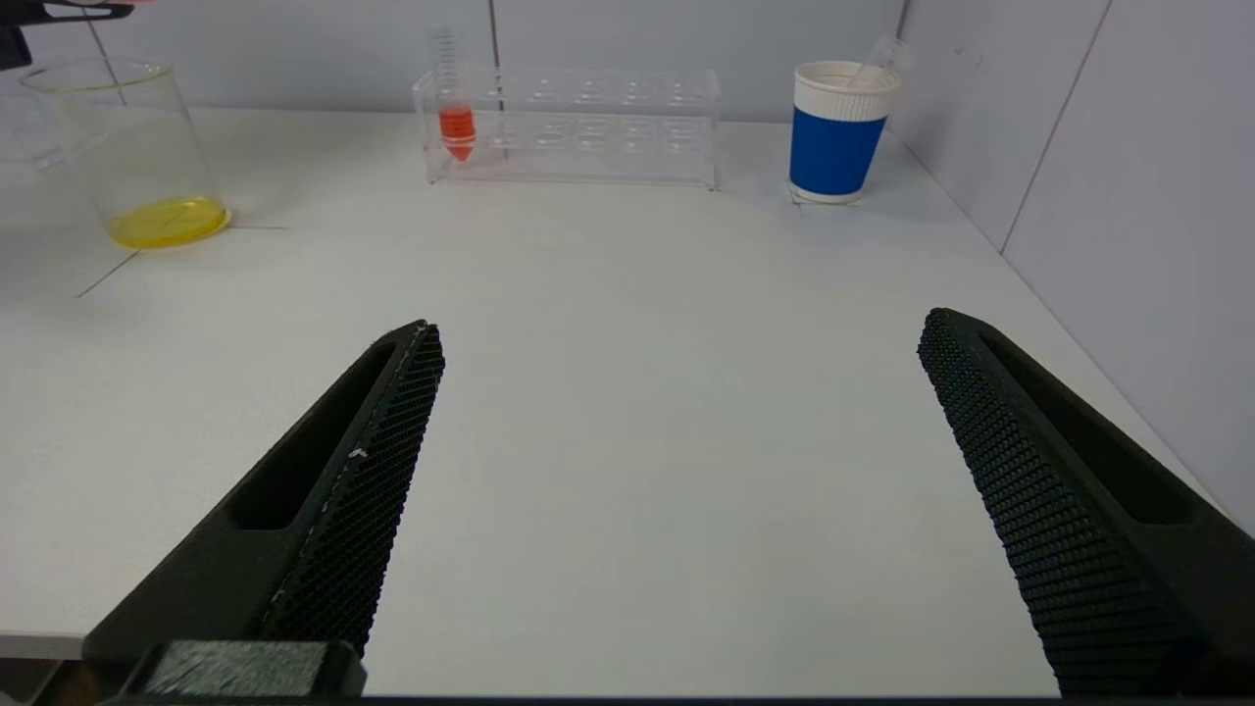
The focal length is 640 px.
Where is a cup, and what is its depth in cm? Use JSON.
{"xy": [838, 111], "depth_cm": 45.4}
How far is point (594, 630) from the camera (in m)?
0.225
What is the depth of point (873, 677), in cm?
21.4
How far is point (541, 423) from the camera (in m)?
0.308
